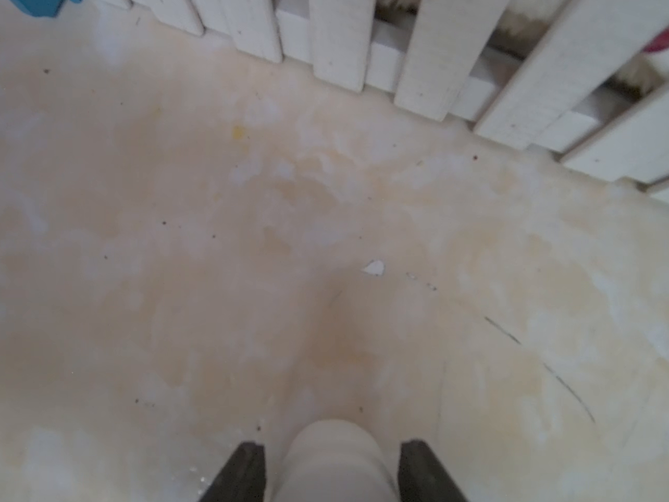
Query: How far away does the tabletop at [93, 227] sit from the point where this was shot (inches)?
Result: 4.9in
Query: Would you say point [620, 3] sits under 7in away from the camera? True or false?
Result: True
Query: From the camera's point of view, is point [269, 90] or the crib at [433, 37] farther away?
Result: Point [269, 90]
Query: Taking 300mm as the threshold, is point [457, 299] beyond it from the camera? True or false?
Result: False
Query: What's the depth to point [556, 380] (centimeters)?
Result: 11.9cm
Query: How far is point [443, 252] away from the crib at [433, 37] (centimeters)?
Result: 6.2cm
